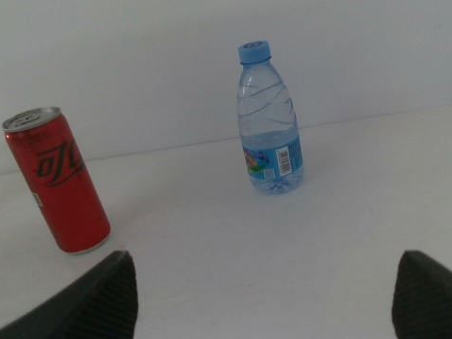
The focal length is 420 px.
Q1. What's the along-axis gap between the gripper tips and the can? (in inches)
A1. 11.0 inches

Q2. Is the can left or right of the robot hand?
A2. left

